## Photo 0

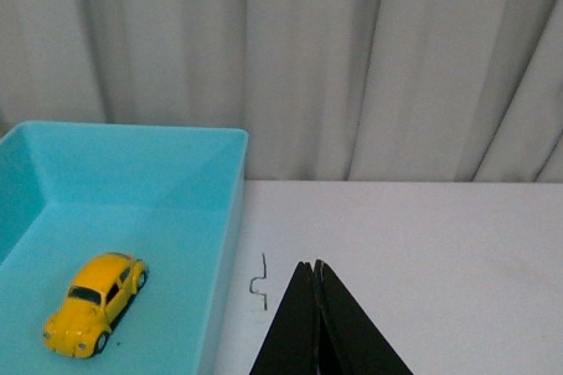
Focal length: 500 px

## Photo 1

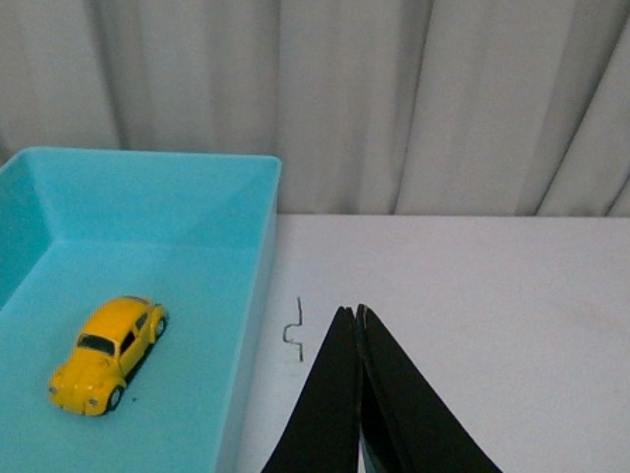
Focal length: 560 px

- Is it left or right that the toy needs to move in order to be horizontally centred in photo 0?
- right
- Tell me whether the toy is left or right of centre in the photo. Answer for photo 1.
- left
